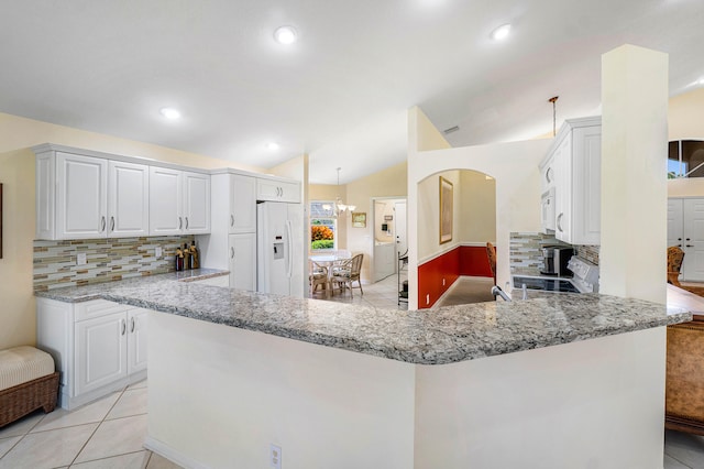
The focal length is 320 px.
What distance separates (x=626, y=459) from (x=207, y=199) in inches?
165

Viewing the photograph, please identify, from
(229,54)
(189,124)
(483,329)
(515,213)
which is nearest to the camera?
(483,329)

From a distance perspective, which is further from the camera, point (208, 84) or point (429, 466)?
point (208, 84)

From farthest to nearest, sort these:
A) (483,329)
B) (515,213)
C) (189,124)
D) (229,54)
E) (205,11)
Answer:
(515,213) > (189,124) > (229,54) > (205,11) > (483,329)

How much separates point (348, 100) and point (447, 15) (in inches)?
52.4

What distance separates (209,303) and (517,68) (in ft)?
12.9

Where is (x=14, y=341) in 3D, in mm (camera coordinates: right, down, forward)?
(-2750, 875, 2602)

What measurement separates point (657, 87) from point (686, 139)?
20.8 ft

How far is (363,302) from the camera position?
19.8 ft

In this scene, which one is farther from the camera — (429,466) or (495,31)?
(495,31)

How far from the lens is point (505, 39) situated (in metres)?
2.94

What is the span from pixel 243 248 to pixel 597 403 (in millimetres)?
3781

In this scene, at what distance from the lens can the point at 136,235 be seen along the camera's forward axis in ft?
10.4

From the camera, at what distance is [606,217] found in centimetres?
142

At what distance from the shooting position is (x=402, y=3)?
2232 millimetres

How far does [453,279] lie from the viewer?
7.29 meters

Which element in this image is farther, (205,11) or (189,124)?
(189,124)

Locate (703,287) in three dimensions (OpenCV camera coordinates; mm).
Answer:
(3497, 531, 3174)

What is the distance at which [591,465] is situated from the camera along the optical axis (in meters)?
1.30

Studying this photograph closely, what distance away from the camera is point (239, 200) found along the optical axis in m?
4.06

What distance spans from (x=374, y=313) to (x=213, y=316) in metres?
0.61

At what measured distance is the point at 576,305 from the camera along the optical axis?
1277mm

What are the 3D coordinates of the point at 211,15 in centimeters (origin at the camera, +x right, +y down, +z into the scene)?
(-91, -141, 206)
